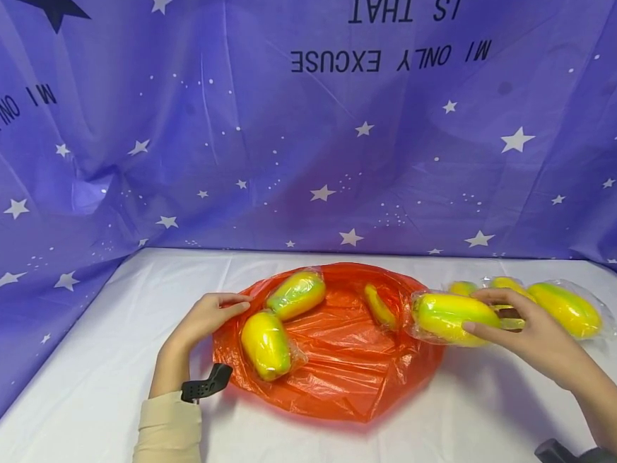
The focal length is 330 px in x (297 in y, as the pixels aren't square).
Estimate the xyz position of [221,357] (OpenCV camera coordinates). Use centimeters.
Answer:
(-12.2, 19.6, 45.9)

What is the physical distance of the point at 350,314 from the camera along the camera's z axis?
0.585m

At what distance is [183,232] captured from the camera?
27.88 inches

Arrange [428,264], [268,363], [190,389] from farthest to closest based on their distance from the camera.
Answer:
[428,264] > [268,363] > [190,389]

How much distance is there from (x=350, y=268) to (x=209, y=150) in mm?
325

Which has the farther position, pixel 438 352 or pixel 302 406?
pixel 438 352

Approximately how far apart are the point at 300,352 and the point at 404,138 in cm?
39.2

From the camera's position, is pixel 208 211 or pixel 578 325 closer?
pixel 578 325

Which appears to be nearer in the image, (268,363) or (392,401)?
(392,401)

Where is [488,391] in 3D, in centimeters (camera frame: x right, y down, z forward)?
(25.6, 25.4, 47.7)

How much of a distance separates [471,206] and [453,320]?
0.280m

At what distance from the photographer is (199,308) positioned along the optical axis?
477 millimetres

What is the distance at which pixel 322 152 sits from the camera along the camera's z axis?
20.73 inches

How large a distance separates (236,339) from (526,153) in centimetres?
55.0

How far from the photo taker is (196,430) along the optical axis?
14.84 inches

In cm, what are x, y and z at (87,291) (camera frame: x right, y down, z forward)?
(-41.2, 12.5, 60.6)

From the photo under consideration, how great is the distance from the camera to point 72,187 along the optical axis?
47.9cm

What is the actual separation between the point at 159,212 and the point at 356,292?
431 mm

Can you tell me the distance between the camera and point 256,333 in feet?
1.606

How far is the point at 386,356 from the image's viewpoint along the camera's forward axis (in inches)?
19.95

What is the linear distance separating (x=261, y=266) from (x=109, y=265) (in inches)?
12.79

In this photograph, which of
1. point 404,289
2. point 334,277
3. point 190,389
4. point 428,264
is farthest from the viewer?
point 428,264

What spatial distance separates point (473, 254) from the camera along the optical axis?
2.220ft
